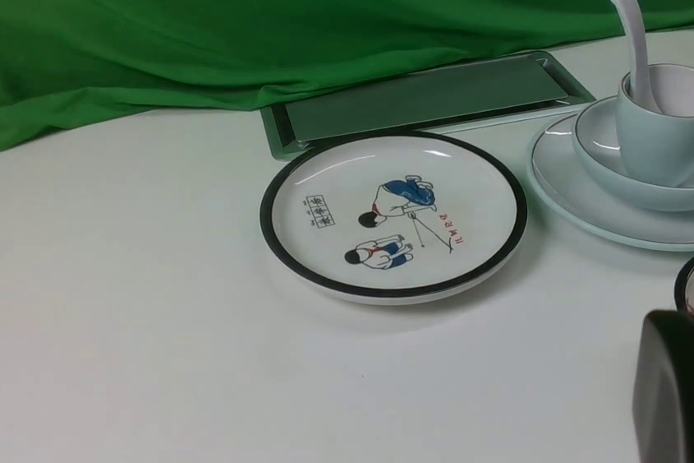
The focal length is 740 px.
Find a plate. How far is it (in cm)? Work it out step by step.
Location: (395, 215)
Endpoints: (262, 231), (526, 207)
Size in the image = √((526 − 262)² + (231 − 207)²) = 265 px
Actual size ≈ 18.6 cm
Distance from the camera = focal length × actual size ÷ size in the image = 740 × 18.6 ÷ 265 = 51.9 cm
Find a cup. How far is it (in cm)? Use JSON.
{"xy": [665, 139], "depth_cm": 51.8}
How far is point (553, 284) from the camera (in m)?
0.499
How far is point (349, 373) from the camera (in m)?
0.440
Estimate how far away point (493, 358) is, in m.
0.448
